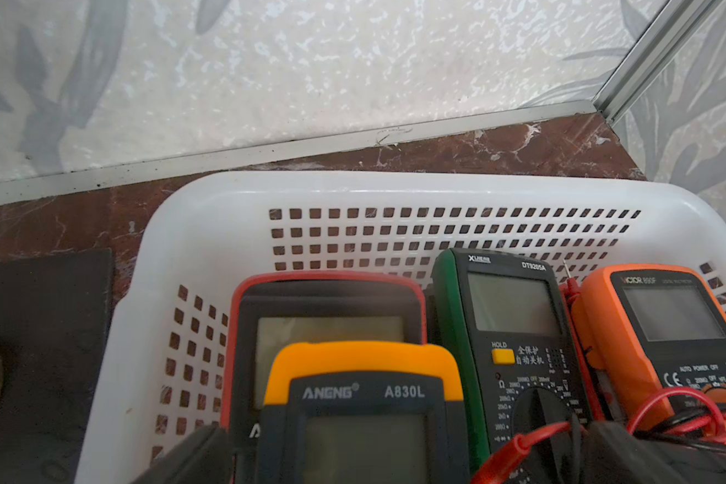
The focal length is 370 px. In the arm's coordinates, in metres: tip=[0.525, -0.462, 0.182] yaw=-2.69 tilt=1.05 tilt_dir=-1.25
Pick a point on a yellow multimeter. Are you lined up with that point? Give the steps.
Yellow multimeter: pixel (364, 455)
Going straight down, the gripper lands at: (384, 453)
Gap right in the image ≈ -0.006 m
Gap up in the image ≈ -0.001 m
Image right, in the arm's axes = (cos(yaw), sin(yaw)) = (cos(-2.69), sin(-2.69)) = (-0.900, -0.436)
Image up, in the arm's axes = (-sin(yaw), cos(yaw)) = (0.436, -0.900)
Move = gap right * image right + gap up * image up = -0.006 * (-0.900, -0.436) + (-0.001) * (0.436, -0.900) = (0.005, 0.004) m
Goal = tip + move = (0.525, -0.462) + (0.005, 0.004) = (0.530, -0.458) m
Distance to move = sqrt(0.005^2 + 0.004^2) = 0.006 m
Lined up (within 0.02 m)? 0.006 < 0.02, so yes
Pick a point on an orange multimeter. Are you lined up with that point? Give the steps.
Orange multimeter: pixel (670, 316)
Going straight down, the gripper lands at: (384, 453)
Gap right in the image ≈ 0.170 m
Gap up in the image ≈ 0.069 m
Image right, in the arm's axes = (cos(yaw), sin(yaw)) = (cos(-2.69), sin(-2.69)) = (-0.900, -0.436)
Image up, in the arm's axes = (-sin(yaw), cos(yaw)) = (0.436, -0.900)
Move = gap right * image right + gap up * image up = 0.170 * (-0.900, -0.436) + 0.069 * (0.436, -0.900) = (-0.123, -0.136) m
Goal = tip + move = (0.525, -0.462) + (-0.123, -0.136) = (0.402, -0.598) m
Distance to move = sqrt((-0.123)^2 + (-0.136)^2) = 0.183 m
Lined up (within 0.02 m)? 0.183 >= 0.02, so no
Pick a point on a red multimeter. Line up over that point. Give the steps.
Red multimeter: pixel (326, 300)
Going straight down, the gripper lands at: (384, 453)
Gap right in the image ≈ -0.024 m
Gap up in the image ≈ 0.056 m
Image right, in the arm's axes = (cos(yaw), sin(yaw)) = (cos(-2.69), sin(-2.69)) = (-0.900, -0.436)
Image up, in the arm's axes = (-sin(yaw), cos(yaw)) = (0.436, -0.900)
Move = gap right * image right + gap up * image up = -0.024 * (-0.900, -0.436) + 0.056 * (0.436, -0.900) = (0.046, -0.040) m
Goal = tip + move = (0.525, -0.462) + (0.046, -0.040) = (0.571, -0.502) m
Distance to move = sqrt(0.046^2 + (-0.040)^2) = 0.061 m
Lined up already (within 0.02 m)? 0.061 >= 0.02, so no
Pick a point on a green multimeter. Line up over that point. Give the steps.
Green multimeter: pixel (509, 305)
Going straight down, the gripper lands at: (384, 453)
Gap right in the image ≈ 0.085 m
Gap up in the image ≈ 0.079 m
Image right, in the arm's axes = (cos(yaw), sin(yaw)) = (cos(-2.69), sin(-2.69)) = (-0.900, -0.436)
Image up, in the arm's axes = (-sin(yaw), cos(yaw)) = (0.436, -0.900)
Move = gap right * image right + gap up * image up = 0.085 * (-0.900, -0.436) + 0.079 * (0.436, -0.900) = (-0.042, -0.108) m
Goal = tip + move = (0.525, -0.462) + (-0.042, -0.108) = (0.483, -0.570) m
Distance to move = sqrt((-0.042)^2 + (-0.108)^2) = 0.116 m
Lined up already (within 0.02 m)? 0.116 >= 0.02, so no
